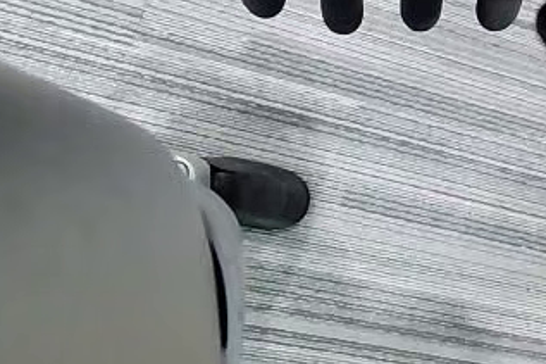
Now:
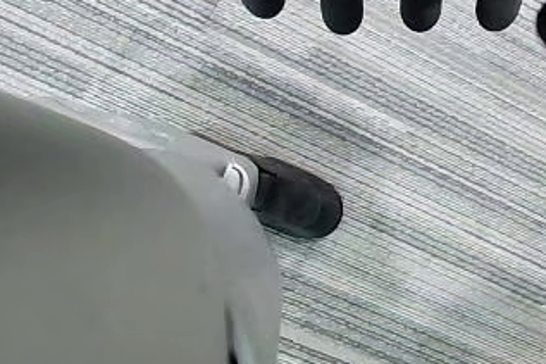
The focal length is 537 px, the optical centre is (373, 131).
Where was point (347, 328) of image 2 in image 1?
[336, 307]
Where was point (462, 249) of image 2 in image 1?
[435, 208]
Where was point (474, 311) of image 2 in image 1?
[457, 265]
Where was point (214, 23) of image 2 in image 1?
[143, 35]
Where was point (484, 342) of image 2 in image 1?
[472, 293]
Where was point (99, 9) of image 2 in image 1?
[22, 42]
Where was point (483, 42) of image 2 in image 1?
hidden
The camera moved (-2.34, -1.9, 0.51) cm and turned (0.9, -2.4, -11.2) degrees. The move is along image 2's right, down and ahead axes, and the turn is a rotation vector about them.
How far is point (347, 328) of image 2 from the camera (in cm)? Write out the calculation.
Match in image 1: (336, 307)
Lens distortion: small
With the camera's turn undone = (336, 307) rotated by (-0.9, 2.4, 11.2) degrees = (324, 307)
Shift in x = 324 - 347 = -23 px
Pixels from centre = 324 - 373 = -49 px
Depth = (focal length * move right - pixels from centre * move ahead) / shift = (537 * (-2.34) - (-49) * 0.51) / (-23) = (-1256.58 - (-24.99)) / (-23) = -1231.59 / (-23) = 53.5 cm
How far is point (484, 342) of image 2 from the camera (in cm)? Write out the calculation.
Match in image 1: (472, 293)
Lens distortion: small
With the camera's turn undone = (472, 293) rotated by (-0.9, 2.4, 11.2) degrees = (461, 322)
Shift in x = 461 - 484 = -23 px
Pixels from centre = 461 - 373 = 88 px
Depth = (focal length * move right - pixels from centre * move ahead) / shift = (537 * (-2.34) - 88 * 0.51) / (-23) = (-1256.58 - 44.88) / (-23) = -1301.46 / (-23) = 56.6 cm
